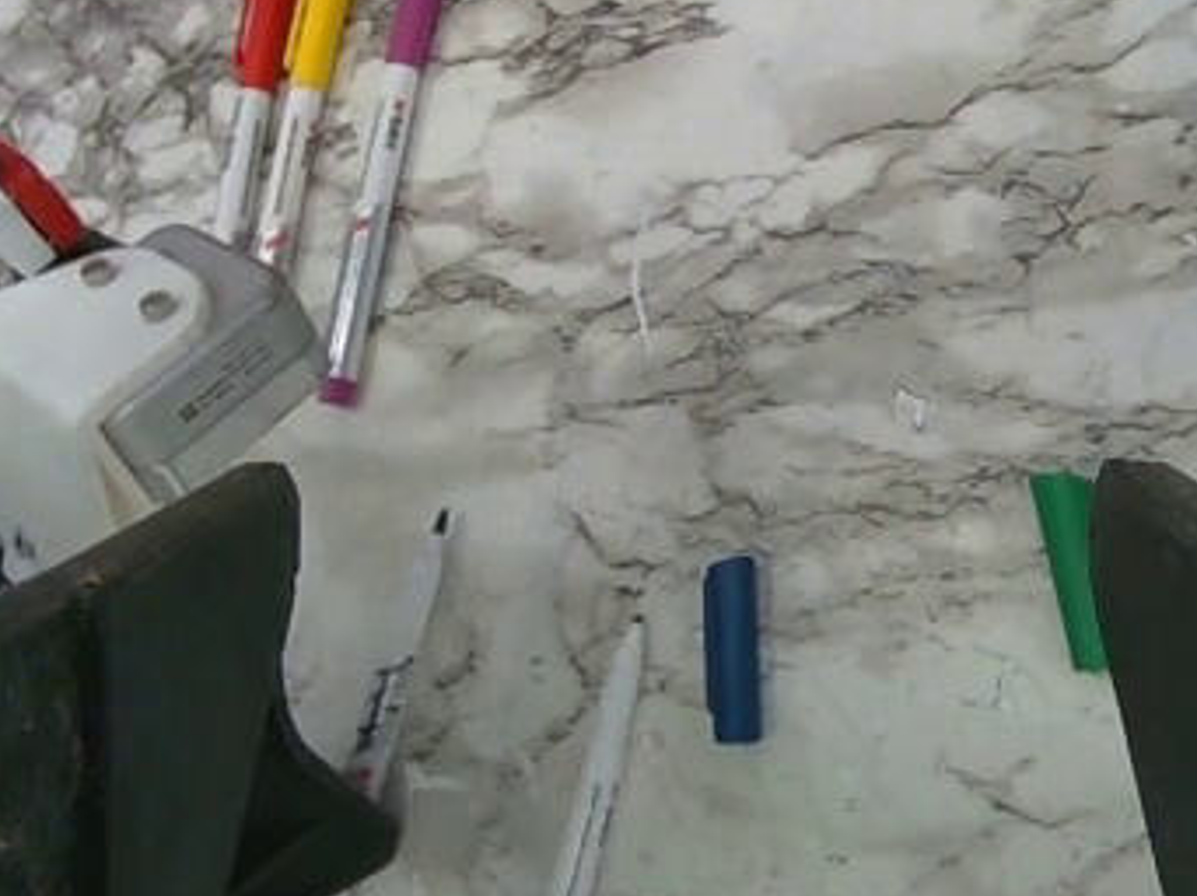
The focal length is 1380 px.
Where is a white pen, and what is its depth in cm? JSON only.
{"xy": [386, 698], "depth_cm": 36.1}
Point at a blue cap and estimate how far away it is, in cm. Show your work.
Location: (729, 586)
Opposite edges: (733, 558), (733, 743)
Size in pixels = 743 - 558 = 185 px
Actual size ≈ 4.1 cm
Depth = focal length * actual size / size in pixels = 1380 * 4.1 / 185 = 30.6 cm
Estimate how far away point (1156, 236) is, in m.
0.304
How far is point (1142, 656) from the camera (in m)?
0.129
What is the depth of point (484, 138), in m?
0.391
